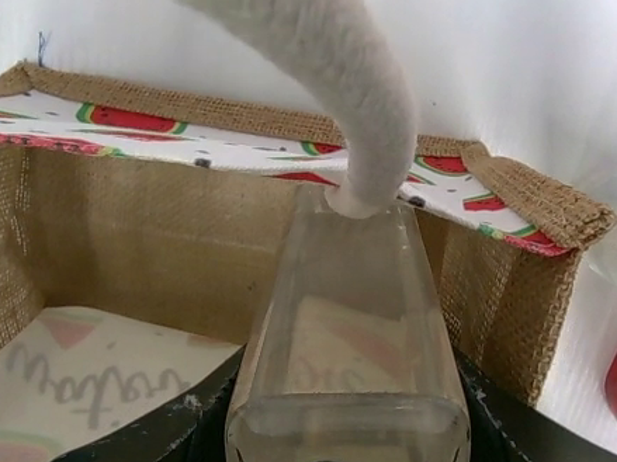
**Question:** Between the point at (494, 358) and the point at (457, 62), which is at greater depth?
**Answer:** Looks like the point at (457, 62).

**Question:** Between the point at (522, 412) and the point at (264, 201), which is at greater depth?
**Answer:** Looks like the point at (264, 201).

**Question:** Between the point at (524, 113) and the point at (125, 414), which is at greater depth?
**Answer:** Looks like the point at (524, 113).

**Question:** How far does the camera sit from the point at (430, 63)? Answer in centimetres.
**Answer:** That's 26.0 centimeters.

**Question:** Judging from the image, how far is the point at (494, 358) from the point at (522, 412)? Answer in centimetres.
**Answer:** I get 4.9 centimeters.

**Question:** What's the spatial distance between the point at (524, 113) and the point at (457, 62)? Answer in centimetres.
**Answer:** Somewhere around 4.0 centimeters.

